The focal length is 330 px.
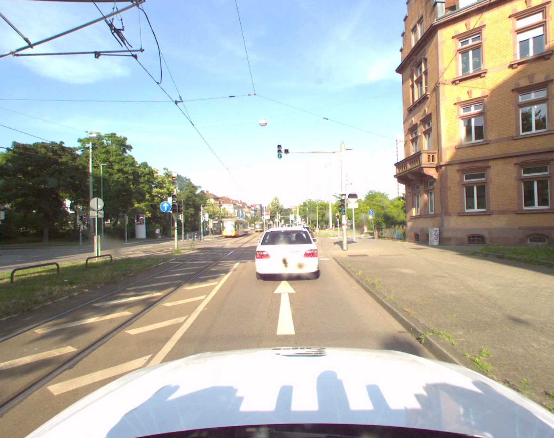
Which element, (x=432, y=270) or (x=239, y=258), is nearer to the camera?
(x=432, y=270)

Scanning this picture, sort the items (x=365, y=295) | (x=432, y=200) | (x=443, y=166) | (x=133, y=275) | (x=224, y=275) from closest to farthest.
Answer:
(x=365, y=295), (x=224, y=275), (x=133, y=275), (x=443, y=166), (x=432, y=200)

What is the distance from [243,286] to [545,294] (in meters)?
6.26

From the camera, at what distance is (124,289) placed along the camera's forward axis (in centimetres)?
880

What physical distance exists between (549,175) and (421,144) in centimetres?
756

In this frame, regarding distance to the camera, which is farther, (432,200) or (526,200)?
(432,200)

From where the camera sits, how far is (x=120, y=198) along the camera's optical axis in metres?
40.2

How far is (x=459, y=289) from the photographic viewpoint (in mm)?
6659

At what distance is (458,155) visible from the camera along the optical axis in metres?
18.1

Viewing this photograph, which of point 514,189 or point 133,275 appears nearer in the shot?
point 133,275

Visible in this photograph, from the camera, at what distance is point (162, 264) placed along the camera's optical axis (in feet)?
46.8

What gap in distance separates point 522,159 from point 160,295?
694 inches

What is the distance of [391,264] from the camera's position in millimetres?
11055

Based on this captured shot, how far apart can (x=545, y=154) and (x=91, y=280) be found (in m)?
19.6

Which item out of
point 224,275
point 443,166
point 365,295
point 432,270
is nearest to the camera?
point 365,295

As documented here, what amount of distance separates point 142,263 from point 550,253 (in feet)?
50.5

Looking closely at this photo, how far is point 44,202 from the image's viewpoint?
37516 mm

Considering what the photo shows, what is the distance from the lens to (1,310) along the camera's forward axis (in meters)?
6.34

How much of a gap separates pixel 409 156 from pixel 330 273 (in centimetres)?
1368

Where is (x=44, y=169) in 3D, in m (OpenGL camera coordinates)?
(-25.25, 5.26, -37.84)

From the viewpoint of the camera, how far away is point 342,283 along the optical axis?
8.52 m

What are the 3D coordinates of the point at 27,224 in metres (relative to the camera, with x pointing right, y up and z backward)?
(-32.69, -0.80, -45.64)

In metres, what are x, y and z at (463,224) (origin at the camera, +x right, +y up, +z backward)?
(10.28, -0.30, -17.91)
